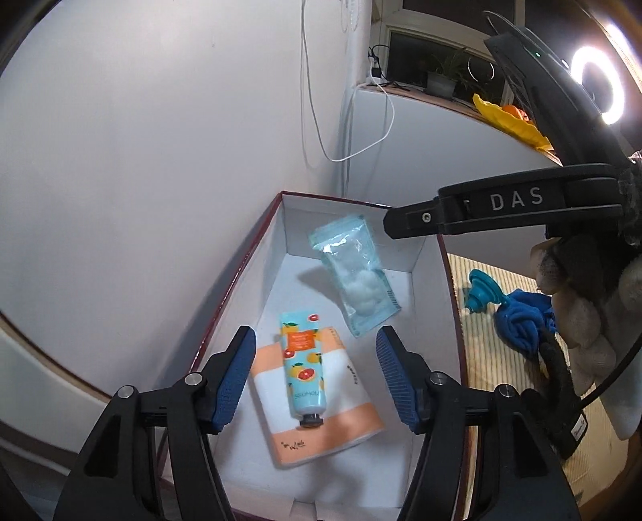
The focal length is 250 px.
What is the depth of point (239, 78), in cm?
13.6
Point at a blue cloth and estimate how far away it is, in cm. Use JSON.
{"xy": [521, 321], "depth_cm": 23.4}
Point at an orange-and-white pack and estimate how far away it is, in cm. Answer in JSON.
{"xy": [346, 394], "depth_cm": 17.5}
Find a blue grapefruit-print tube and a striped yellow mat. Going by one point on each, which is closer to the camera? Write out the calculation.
Blue grapefruit-print tube: pixel (303, 371), depth: about 17.5 cm
Striped yellow mat: pixel (485, 353), depth: about 24.1 cm
Depths: 17.5 < 24.1
Closer: blue grapefruit-print tube
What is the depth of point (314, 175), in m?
0.40
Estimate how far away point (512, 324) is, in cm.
23.9
